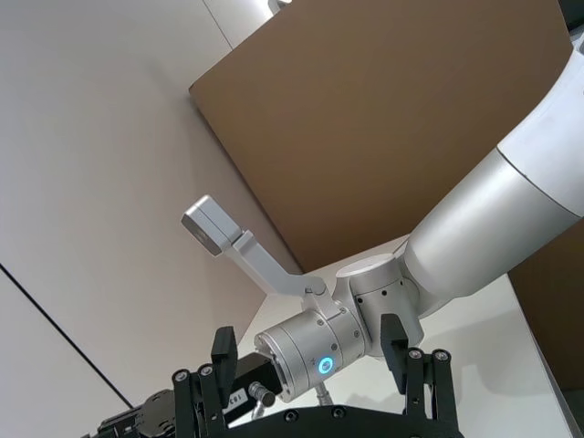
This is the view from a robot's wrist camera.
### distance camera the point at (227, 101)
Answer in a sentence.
As far as I can tell, the point at (227, 101) is 0.773 meters from the camera.

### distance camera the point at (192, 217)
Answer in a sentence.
As far as I can tell, the point at (192, 217) is 0.258 meters from the camera.

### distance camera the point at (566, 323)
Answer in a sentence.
As far as I can tell, the point at (566, 323) is 0.771 meters from the camera.

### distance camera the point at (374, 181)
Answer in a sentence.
As far as I can tell, the point at (374, 181) is 0.749 meters from the camera.

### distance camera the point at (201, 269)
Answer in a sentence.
As far as I can tell, the point at (201, 269) is 0.690 meters from the camera.

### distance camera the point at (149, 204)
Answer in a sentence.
As far as I can tell, the point at (149, 204) is 0.637 meters from the camera.

